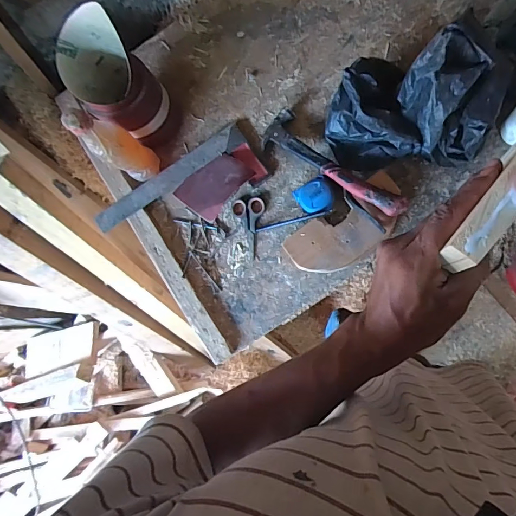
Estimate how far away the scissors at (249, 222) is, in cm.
69.6
